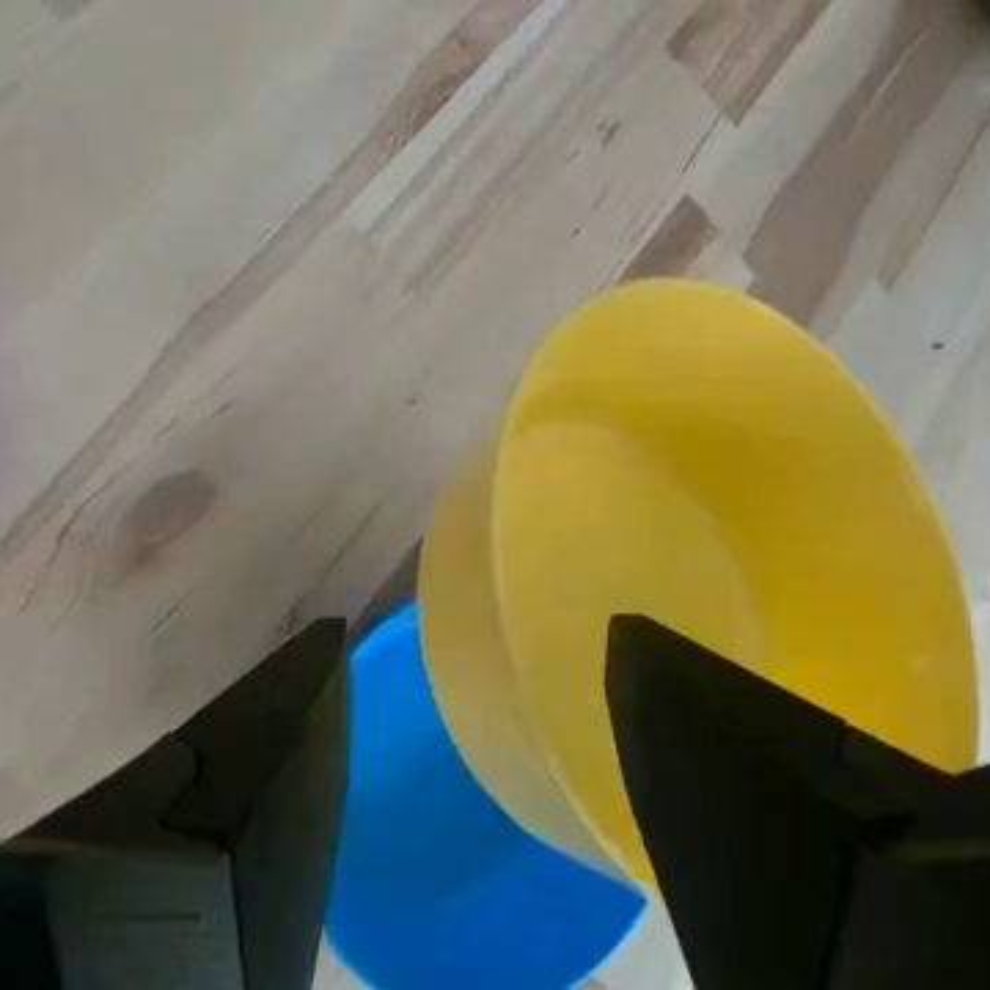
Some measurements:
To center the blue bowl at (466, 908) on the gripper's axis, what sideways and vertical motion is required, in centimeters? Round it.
right by 1 cm, then down by 16 cm
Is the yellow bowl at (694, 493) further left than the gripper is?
nope
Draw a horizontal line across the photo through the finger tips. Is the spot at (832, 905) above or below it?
below
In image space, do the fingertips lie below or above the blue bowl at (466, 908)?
above
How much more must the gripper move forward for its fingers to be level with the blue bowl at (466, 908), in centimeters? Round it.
12 cm
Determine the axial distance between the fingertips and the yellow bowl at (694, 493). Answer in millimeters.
103 mm
